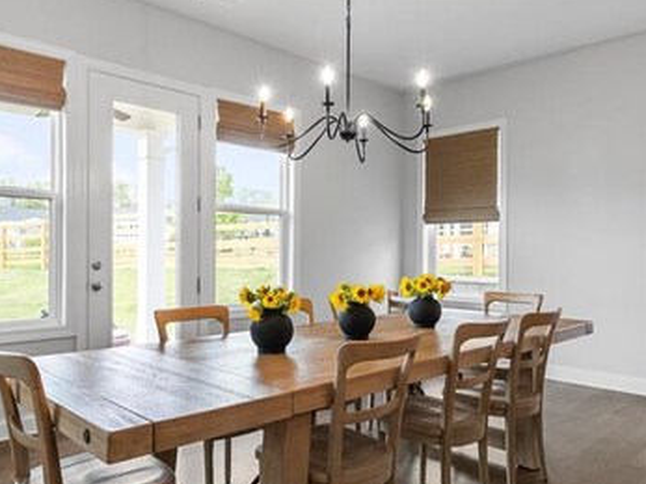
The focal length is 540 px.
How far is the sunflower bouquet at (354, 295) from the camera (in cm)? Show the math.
Endpoints: (328, 300), (385, 288)
True size: about 28.2 cm
Size in pixels = sqrt((385 - 328)^2 + (300 - 288)^2) = 58 px
Depth = focal length * true size / size in pixels = 540 * 28.2 / 58 = 262.6 cm
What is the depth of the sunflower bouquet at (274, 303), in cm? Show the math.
Endpoints: (239, 303), (301, 298)
True size: about 26.3 cm
Size in pixels = sqrt((301 - 239)^2 + (303 - 298)^2) = 62 px
Depth = focal length * true size / size in pixels = 540 * 26.3 / 62 = 229.1 cm
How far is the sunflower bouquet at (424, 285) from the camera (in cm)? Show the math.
Endpoints: (398, 285), (451, 287)
True size: about 30.0 cm
Size in pixels = sqrt((451 - 398)^2 + (287 - 285)^2) = 53 px
Depth = focal length * true size / size in pixels = 540 * 30.0 / 53 = 305.7 cm
